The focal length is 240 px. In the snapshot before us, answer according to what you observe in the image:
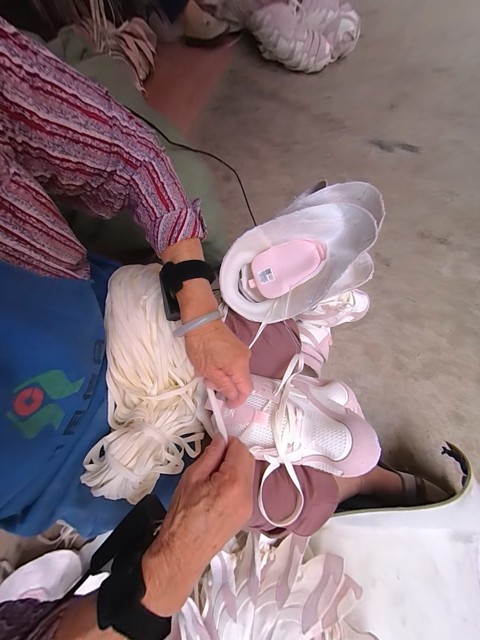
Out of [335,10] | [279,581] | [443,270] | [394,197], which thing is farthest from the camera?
[335,10]

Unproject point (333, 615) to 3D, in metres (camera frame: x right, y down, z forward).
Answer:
(0.179, 0.567, 0.452)

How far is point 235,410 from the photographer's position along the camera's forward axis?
12.26 inches

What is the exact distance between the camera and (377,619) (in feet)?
1.825

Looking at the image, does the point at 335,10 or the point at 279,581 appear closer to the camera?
the point at 279,581

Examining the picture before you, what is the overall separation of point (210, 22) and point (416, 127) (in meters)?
1.059

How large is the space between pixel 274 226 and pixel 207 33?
56.85 inches

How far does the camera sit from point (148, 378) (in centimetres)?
33.2

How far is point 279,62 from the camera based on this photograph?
1172mm

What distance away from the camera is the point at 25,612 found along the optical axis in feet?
0.702

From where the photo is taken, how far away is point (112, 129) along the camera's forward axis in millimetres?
220

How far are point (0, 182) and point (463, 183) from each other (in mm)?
1350

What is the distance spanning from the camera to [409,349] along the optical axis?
29.22 inches

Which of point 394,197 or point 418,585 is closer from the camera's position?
point 418,585

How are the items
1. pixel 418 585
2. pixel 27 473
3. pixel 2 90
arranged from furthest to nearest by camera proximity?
pixel 418 585 → pixel 27 473 → pixel 2 90

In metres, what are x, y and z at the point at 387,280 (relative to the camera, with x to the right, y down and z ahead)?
(0.506, -0.135, 0.806)

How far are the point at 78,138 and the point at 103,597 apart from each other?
37.2 cm

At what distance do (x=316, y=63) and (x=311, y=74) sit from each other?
0.143 feet

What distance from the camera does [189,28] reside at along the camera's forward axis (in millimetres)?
1170

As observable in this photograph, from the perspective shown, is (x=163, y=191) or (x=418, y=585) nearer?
(x=163, y=191)

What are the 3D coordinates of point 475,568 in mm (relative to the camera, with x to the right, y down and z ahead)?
(578, 610, 578)

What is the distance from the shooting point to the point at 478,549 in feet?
1.913

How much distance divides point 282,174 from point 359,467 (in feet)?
3.411
